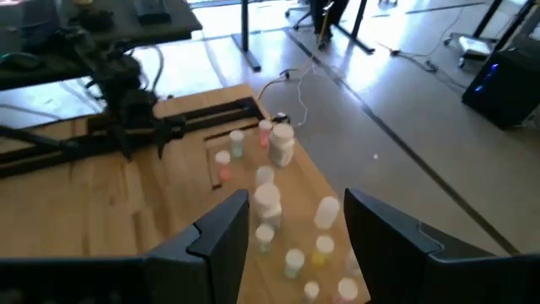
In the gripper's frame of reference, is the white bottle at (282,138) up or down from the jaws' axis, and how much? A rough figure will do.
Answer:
You'd move 10cm down.
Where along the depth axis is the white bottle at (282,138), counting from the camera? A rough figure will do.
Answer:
The white bottle at (282,138) sits about 52cm away.
